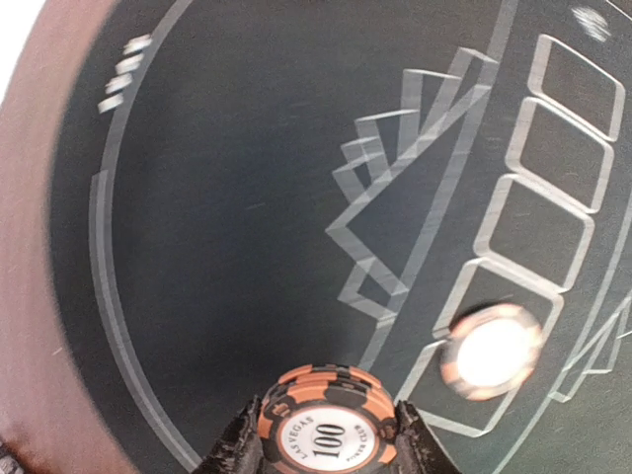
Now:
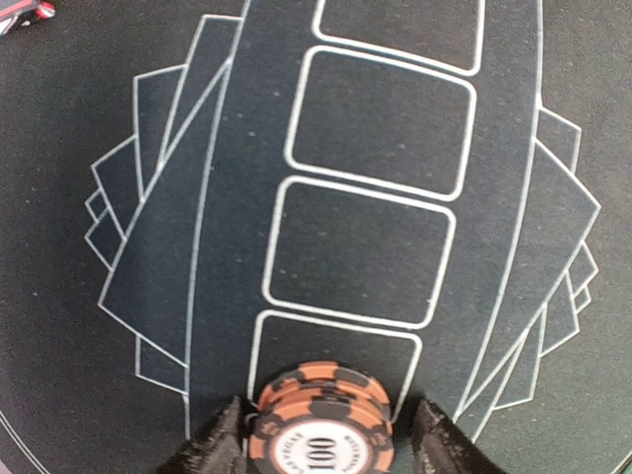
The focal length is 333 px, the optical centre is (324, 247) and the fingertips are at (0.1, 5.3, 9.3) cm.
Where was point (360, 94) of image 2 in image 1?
[554, 135]
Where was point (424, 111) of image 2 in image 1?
[584, 155]
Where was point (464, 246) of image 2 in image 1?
[594, 244]
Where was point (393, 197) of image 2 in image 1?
[562, 203]
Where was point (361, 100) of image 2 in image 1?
[554, 139]
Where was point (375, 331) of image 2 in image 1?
[538, 287]
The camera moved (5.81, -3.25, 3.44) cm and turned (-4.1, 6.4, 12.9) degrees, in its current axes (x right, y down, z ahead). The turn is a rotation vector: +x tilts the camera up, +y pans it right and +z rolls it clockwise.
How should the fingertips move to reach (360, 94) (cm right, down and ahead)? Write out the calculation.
In image 1: (554, 135)
Lens distortion: too large to triangulate
Estimated depth ≈ 7.8 cm
Right of the camera ≈ 0.9 cm
Down from the camera ≈ -3.9 cm
From the fingertips = (right, down, depth) − fingertips = (0.9, -3.9, 7.8) − (0.1, 5.3, 9.3) = (0.8, -9.2, -1.5) cm
Would the fingertips close on that exact spot? no
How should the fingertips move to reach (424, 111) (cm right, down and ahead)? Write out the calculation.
In image 1: (584, 155)
Lens distortion: too large to triangulate
Estimated depth ≈ 7.8 cm
Right of the camera ≈ 2.6 cm
Down from the camera ≈ -3.5 cm
From the fingertips = (right, down, depth) − fingertips = (2.6, -3.5, 7.8) − (0.1, 5.3, 9.3) = (2.5, -8.8, -1.5) cm
Would the fingertips close on that exact spot? no
